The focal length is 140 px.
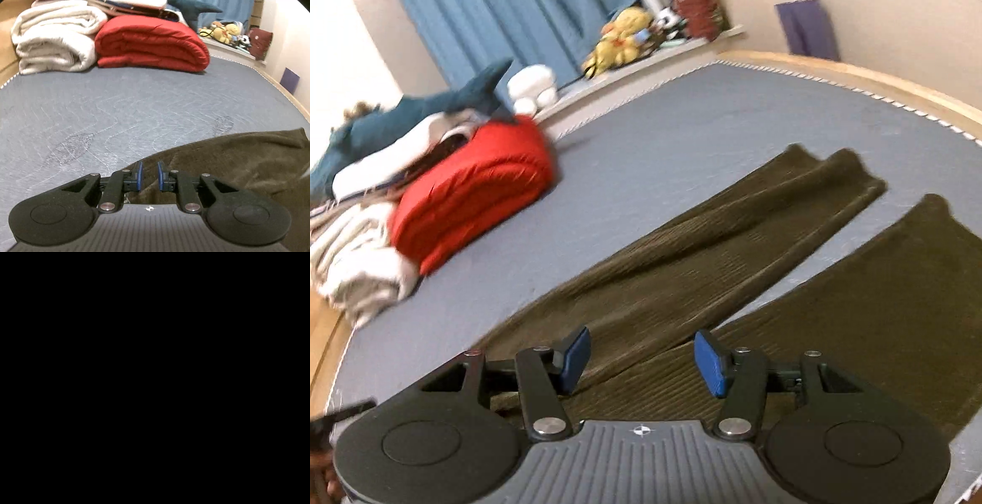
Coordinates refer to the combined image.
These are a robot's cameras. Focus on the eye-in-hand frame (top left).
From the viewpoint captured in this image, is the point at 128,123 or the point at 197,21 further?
the point at 197,21

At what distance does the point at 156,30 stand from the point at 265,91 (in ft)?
2.683

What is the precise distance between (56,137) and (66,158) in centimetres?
8.1

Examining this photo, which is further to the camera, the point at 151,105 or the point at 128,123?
the point at 151,105

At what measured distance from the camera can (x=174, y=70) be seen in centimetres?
70.2

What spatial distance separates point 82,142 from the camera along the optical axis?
319 millimetres

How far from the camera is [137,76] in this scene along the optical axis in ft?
1.982

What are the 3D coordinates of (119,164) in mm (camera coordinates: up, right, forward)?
(-70, -66, 292)

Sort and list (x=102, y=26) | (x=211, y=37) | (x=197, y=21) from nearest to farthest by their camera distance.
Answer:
(x=102, y=26)
(x=197, y=21)
(x=211, y=37)

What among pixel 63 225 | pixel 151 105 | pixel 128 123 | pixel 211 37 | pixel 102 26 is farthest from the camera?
pixel 211 37

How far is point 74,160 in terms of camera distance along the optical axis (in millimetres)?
282

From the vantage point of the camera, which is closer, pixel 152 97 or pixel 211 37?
pixel 152 97

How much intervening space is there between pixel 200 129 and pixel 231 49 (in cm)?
119.1

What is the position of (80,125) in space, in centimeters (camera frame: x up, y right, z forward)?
(1.4, -19.1, 35.9)

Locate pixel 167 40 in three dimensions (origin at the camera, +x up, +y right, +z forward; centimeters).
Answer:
(40.2, 7.0, 55.1)

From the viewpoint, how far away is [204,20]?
134.4 cm

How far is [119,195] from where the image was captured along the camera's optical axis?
0.237 feet

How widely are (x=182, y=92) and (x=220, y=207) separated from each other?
0.527 m

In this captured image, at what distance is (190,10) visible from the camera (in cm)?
59.3

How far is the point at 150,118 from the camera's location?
0.408 metres

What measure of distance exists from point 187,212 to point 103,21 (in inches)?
30.30

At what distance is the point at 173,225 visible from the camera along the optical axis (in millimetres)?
49

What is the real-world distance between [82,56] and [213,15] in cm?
174.9
